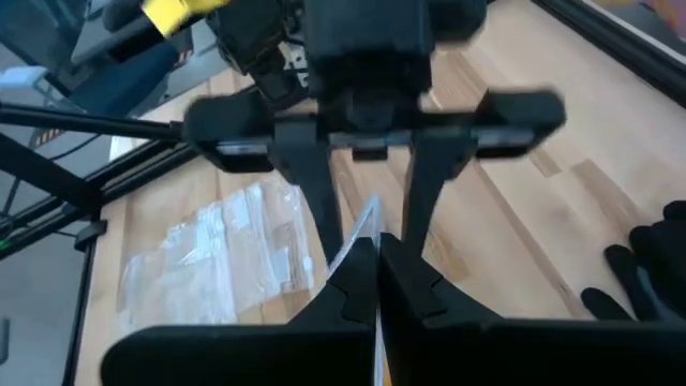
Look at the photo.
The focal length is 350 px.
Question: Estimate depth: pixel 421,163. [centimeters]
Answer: 16.4

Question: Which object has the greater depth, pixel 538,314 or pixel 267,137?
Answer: pixel 538,314

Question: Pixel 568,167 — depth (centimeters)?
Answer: 33.5

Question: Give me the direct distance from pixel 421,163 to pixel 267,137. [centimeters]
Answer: 7.6

